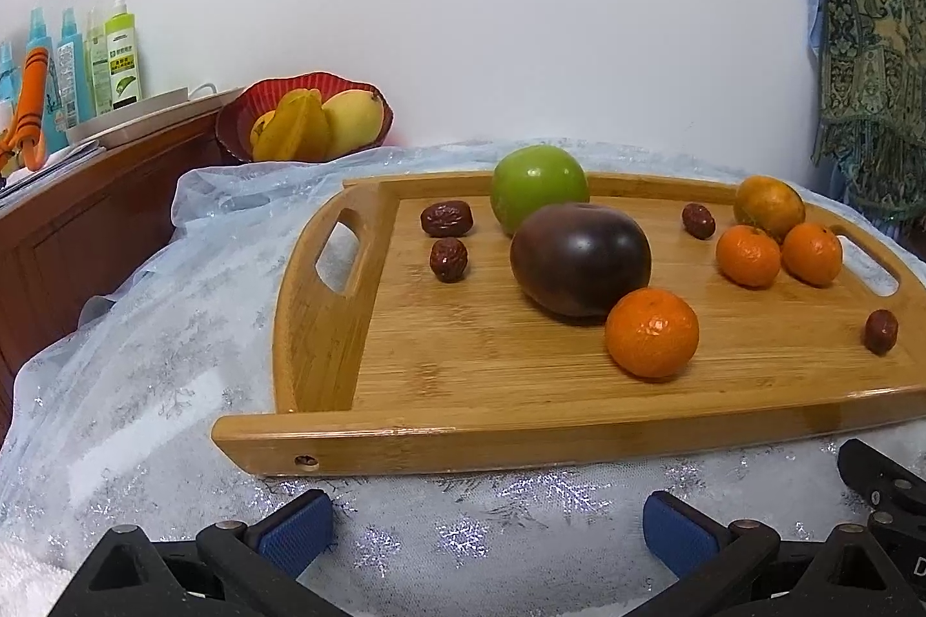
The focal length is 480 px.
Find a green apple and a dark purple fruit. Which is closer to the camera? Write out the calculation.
Green apple: pixel (534, 177), depth ≈ 25.3 cm
Dark purple fruit: pixel (577, 256), depth ≈ 19.1 cm
Comparison: 19.1 < 25.3
Closer: dark purple fruit
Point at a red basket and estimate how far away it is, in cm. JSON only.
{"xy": [236, 119], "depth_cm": 46.7}
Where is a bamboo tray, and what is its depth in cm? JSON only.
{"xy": [401, 372], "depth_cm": 19.2}
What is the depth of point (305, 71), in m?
0.573
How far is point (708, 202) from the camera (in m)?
0.354
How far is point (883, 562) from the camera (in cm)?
6.6
